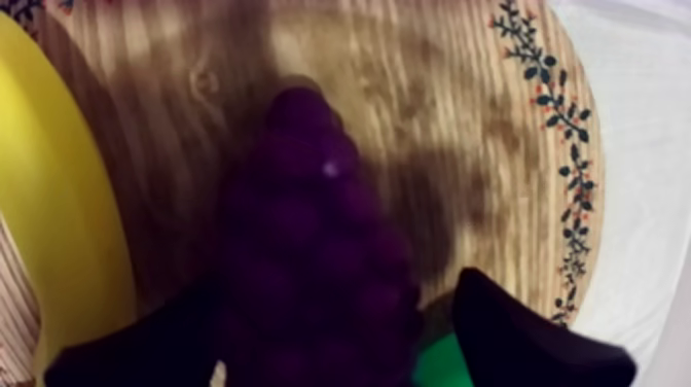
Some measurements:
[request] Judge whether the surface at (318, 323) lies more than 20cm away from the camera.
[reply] no
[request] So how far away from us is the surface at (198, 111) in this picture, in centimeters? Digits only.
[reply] 11.2
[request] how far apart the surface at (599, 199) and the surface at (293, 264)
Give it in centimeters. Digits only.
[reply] 15.6
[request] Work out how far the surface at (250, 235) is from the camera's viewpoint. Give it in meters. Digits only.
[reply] 0.099
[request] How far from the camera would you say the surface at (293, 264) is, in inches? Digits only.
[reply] 3.8
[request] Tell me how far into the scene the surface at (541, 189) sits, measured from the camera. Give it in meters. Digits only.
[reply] 0.160
